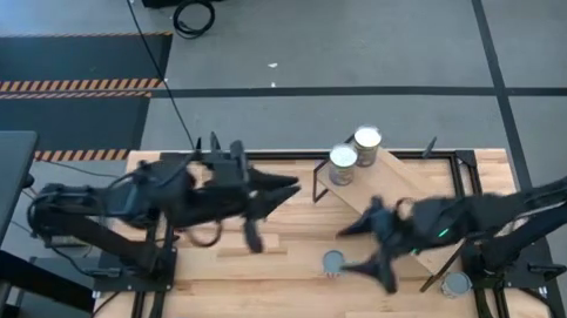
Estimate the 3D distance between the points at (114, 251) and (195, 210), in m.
0.385
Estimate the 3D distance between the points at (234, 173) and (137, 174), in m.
0.127
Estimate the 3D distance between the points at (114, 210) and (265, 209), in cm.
23.0
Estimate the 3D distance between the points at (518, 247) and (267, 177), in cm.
61.3
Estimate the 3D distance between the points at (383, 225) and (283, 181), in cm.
17.6
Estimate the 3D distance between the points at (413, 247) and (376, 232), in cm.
8.1
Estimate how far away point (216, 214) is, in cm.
57.2
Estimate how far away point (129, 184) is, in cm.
58.6
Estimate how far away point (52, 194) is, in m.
0.623
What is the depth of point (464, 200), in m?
0.641
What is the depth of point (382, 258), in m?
0.663
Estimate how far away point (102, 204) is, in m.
0.589
